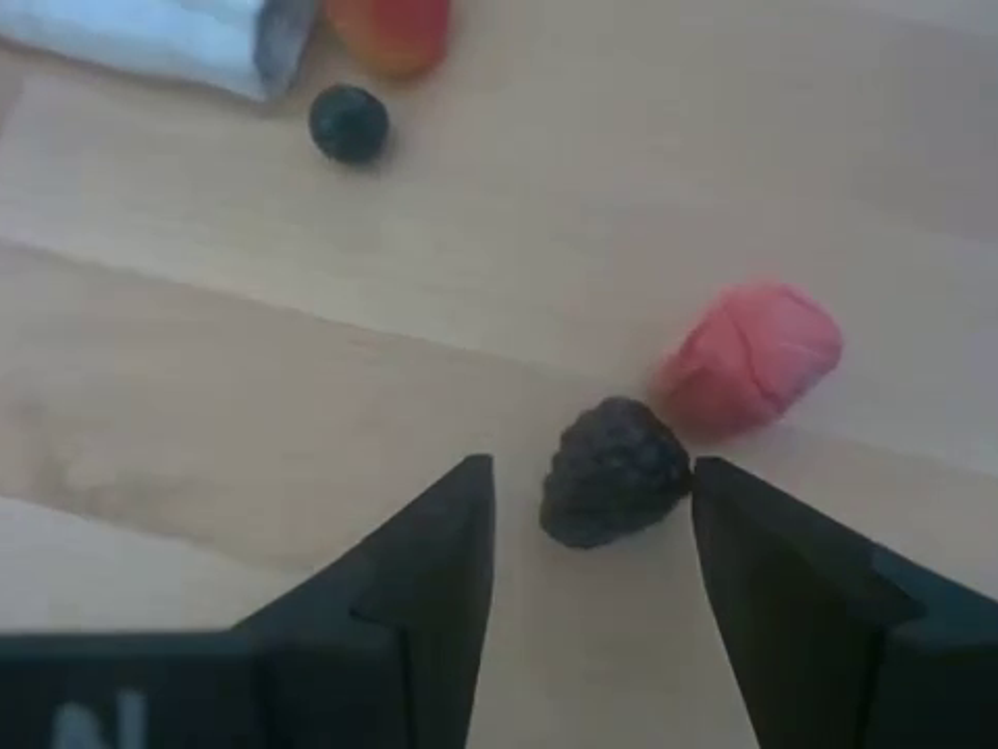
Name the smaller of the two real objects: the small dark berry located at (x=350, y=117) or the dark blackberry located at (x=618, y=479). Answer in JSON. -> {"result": "small dark berry"}
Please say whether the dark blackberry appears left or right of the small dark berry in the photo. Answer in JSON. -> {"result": "right"}
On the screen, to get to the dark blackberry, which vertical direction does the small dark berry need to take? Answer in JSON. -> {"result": "down"}
